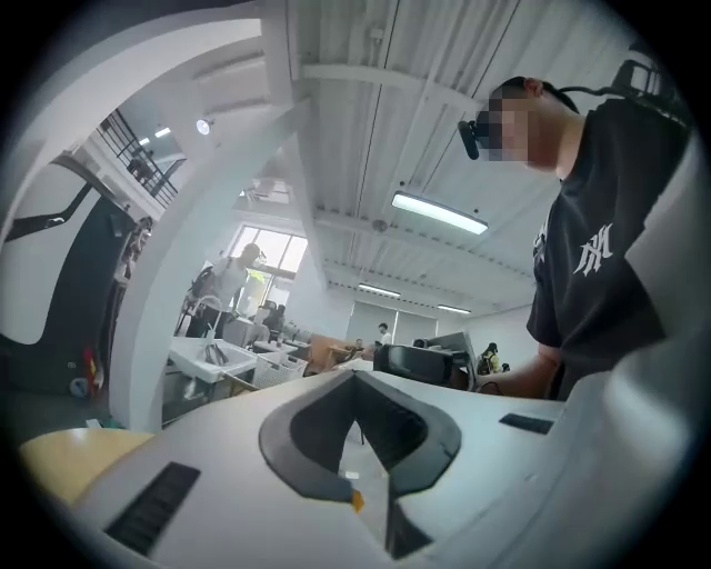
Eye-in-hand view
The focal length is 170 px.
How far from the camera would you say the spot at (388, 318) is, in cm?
Around 535.1 centimetres.
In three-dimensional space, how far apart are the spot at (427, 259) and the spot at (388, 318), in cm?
I get 276.2 centimetres.
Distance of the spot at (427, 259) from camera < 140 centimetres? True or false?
False.
